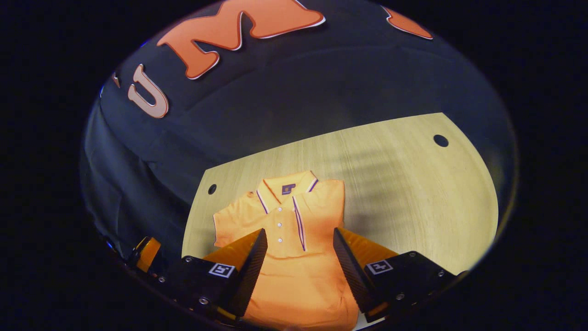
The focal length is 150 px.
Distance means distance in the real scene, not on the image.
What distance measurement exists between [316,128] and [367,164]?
0.201 metres

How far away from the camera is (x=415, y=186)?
232 mm

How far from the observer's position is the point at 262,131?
445mm

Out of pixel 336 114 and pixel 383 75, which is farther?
pixel 336 114

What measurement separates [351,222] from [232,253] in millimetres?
236

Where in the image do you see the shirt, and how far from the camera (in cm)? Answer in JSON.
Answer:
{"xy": [289, 216], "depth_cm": 31.2}

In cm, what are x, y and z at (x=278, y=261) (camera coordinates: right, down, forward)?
(-3.5, 21.7, 24.8)

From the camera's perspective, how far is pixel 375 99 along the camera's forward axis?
30.9 centimetres

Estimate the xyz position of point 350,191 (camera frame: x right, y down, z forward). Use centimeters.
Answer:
(12.2, 5.5, 30.2)

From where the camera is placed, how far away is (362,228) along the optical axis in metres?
0.241

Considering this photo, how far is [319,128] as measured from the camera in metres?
0.429

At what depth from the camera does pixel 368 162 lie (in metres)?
0.327

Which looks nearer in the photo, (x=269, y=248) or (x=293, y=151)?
(x=269, y=248)

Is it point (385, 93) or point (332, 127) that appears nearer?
point (385, 93)

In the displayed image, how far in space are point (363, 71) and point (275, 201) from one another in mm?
421

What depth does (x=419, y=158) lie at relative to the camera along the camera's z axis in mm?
262

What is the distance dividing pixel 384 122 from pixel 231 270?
50.8 cm

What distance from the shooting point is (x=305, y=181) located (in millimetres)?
354
